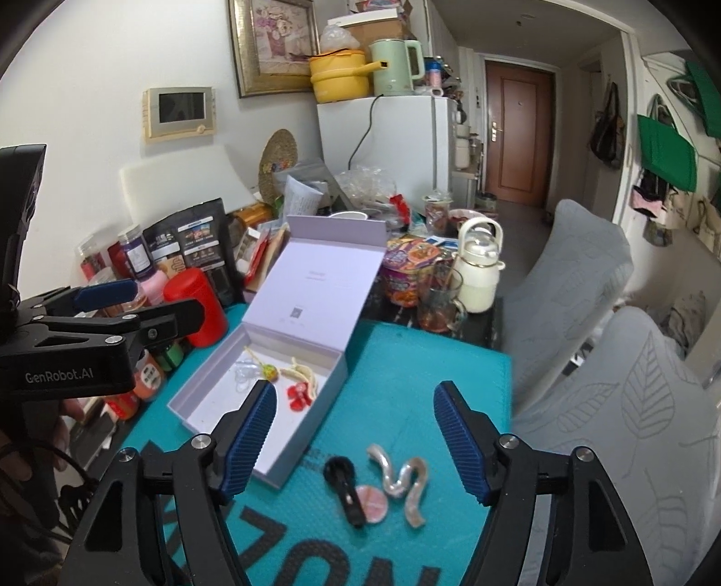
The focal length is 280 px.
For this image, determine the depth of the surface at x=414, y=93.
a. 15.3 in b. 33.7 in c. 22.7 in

b

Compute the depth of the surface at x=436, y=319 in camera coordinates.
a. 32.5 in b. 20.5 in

b

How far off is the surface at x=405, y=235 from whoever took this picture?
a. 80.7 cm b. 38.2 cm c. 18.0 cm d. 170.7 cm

a

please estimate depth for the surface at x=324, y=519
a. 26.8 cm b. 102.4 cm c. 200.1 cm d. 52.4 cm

a

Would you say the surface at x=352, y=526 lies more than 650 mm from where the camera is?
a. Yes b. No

b

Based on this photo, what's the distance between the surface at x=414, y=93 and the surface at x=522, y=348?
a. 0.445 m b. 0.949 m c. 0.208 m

b

